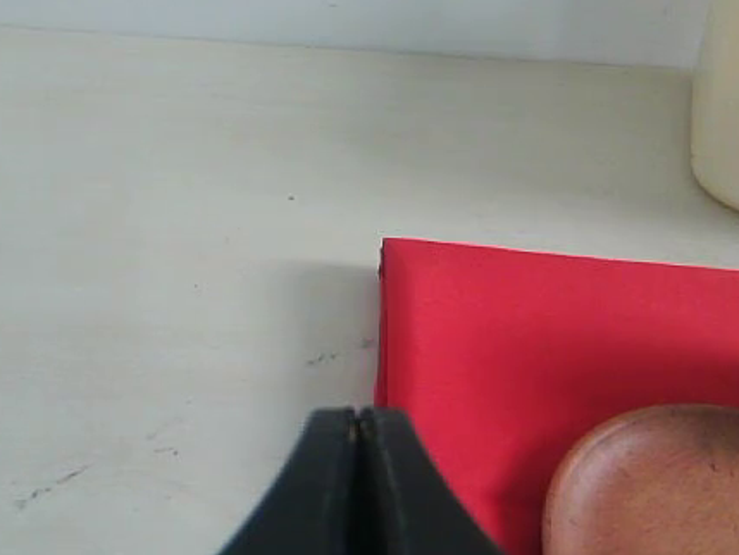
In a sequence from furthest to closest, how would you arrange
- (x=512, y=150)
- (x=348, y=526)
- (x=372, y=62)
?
(x=372, y=62), (x=512, y=150), (x=348, y=526)

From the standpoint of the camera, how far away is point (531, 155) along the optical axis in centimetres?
54.7

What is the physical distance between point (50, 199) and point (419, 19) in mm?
319

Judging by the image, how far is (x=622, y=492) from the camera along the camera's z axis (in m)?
0.32

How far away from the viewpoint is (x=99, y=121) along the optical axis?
21.55 inches

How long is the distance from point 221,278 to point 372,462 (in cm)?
33.7

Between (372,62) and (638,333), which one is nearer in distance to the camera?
(638,333)

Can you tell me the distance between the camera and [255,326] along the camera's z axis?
40.0cm

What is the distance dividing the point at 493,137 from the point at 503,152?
0.02m

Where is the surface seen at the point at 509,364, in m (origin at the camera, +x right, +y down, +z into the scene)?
(0.060, 0.038, 0.370)

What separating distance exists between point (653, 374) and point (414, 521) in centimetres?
31.1

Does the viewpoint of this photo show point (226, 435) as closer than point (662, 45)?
Yes

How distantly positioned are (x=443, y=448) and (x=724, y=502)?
10.2cm

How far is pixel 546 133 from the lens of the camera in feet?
1.87

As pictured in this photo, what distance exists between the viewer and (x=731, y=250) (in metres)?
0.47

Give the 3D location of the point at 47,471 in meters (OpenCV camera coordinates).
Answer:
(-0.123, 0.074, 0.328)

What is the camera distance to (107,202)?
1.558ft

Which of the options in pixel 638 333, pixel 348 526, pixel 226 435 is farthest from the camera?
pixel 638 333

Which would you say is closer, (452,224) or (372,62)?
(452,224)

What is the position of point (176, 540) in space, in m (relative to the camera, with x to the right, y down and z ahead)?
(-0.069, 0.094, 0.308)

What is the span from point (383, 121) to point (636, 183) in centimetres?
16.9

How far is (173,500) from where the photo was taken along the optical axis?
1.052ft

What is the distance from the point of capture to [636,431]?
331 mm
